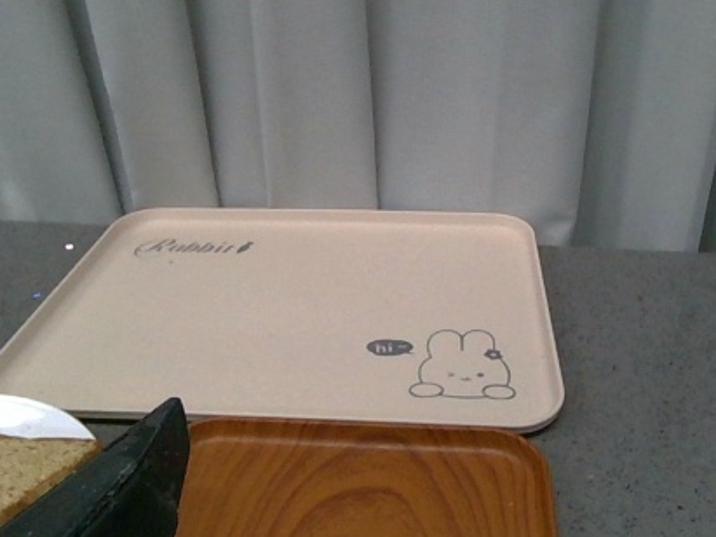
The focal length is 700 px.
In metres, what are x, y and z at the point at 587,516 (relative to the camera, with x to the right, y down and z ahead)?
(0.123, 0.133, 0.364)

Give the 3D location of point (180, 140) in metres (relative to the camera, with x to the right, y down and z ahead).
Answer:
(-0.154, -0.112, 0.615)

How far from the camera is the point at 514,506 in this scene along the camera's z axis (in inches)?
14.50

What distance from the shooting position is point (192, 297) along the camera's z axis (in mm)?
558

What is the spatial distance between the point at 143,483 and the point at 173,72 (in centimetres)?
54.3

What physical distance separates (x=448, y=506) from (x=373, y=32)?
1.200 ft

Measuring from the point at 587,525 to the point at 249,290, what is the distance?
312mm

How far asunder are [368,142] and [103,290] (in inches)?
9.83

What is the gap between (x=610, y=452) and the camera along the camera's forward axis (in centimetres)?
40.0

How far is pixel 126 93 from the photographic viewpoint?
1.918 ft

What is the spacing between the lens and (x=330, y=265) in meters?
0.582

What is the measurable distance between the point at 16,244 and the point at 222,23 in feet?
0.911

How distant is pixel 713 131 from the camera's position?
0.538 meters

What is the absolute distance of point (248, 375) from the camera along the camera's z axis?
478 mm

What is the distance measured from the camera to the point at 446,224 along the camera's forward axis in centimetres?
62.3

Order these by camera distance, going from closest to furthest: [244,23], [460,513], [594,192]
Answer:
[460,513] < [244,23] < [594,192]

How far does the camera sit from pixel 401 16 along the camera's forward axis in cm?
53.9

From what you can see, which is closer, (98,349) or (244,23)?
(98,349)

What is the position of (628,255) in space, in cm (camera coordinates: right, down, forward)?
(23.2, -1.1, 58.2)

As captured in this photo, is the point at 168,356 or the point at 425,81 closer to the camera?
the point at 168,356

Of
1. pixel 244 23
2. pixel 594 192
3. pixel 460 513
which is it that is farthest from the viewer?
pixel 594 192

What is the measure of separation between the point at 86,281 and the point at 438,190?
1.007ft

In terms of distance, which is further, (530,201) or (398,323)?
(530,201)
